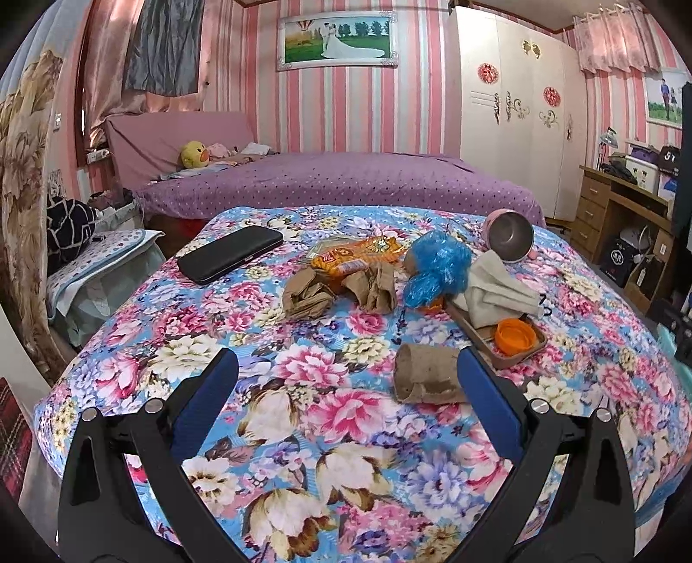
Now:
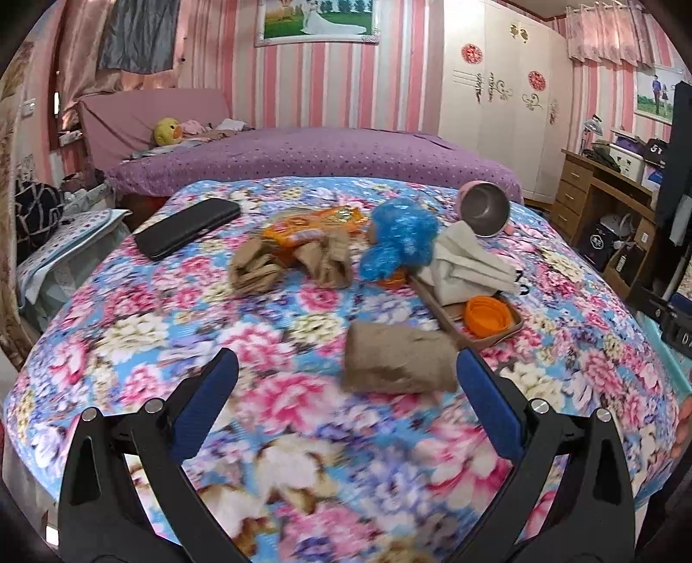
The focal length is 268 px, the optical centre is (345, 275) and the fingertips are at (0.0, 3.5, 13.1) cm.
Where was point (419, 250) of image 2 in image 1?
[456, 279]
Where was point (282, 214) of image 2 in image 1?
[324, 244]
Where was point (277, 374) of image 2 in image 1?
[336, 391]
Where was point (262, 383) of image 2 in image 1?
[323, 398]
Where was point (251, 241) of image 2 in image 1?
[303, 270]
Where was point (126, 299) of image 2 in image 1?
[176, 321]
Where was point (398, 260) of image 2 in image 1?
[438, 289]
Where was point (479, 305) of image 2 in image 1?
[508, 327]
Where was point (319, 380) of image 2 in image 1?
[375, 395]
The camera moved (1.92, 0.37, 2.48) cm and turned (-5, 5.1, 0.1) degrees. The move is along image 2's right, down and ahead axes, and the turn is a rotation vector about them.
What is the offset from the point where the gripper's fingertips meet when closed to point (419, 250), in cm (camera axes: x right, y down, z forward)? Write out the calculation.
In image 1: (456, 279)
Lens distortion: too large to triangulate
Depth by eye ≈ 20.8 cm
Right of the camera ≈ 5.9 cm
Down from the camera ≈ -2.0 cm
Offset = (right, down, depth) − fingertips = (5.9, -2.0, 20.8) − (0.0, 3.5, 13.1) = (5.9, -5.5, 7.7) cm
Between the fingers? no
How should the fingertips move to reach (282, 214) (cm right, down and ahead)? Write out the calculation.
In image 1: (324, 244)
Lens distortion: too large to triangulate
Depth by eye ≈ 32.3 cm
Right of the camera ≈ -7.9 cm
Down from the camera ≈ -7.6 cm
Offset = (right, down, depth) − fingertips = (-7.9, -7.6, 32.3) − (0.0, 3.5, 13.1) = (-7.9, -11.1, 19.2) cm
Between the fingers? no
